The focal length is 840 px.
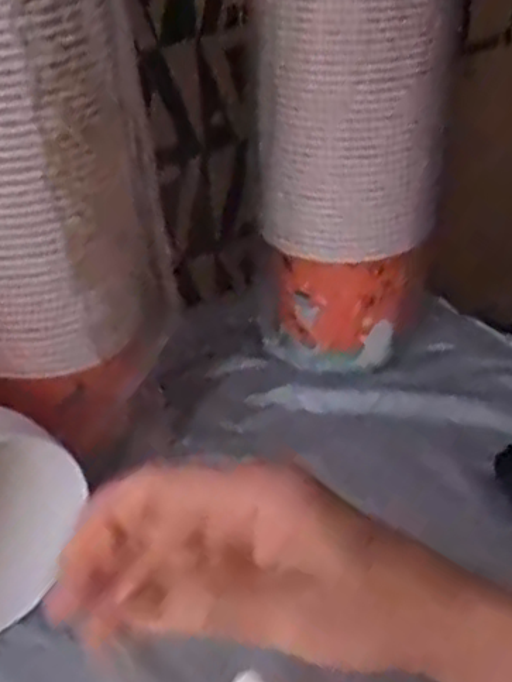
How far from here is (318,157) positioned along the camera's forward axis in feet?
2.524

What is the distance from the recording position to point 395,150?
0.769 m

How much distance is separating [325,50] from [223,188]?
19.4 centimetres

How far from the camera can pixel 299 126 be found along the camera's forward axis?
0.748 metres

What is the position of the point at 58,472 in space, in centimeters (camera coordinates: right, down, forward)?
(-13.9, 9.3, 59.0)

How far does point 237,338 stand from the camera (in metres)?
0.902

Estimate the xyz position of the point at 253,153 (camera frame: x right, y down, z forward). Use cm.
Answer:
(-0.3, -17.5, 79.6)

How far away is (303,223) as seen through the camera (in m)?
0.838

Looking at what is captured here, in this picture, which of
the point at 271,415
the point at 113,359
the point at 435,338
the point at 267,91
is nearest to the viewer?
the point at 113,359

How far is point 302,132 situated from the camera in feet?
2.464

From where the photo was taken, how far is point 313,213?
0.822m

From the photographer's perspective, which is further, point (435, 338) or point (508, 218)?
point (508, 218)

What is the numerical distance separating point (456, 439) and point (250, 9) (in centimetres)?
43.1

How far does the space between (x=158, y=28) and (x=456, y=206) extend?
2.186 ft

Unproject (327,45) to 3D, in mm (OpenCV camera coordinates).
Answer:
(58, -236, 689)

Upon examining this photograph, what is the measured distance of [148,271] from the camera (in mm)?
640

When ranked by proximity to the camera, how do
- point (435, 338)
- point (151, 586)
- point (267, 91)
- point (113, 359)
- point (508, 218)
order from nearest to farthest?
point (151, 586)
point (113, 359)
point (267, 91)
point (435, 338)
point (508, 218)

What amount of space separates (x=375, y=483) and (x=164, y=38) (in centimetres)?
43.2

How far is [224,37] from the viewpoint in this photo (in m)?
0.757

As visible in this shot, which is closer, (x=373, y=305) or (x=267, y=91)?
(x=267, y=91)

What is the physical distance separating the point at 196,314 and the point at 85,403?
253 mm

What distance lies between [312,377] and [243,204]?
0.615ft

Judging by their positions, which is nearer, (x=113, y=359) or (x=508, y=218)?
(x=113, y=359)
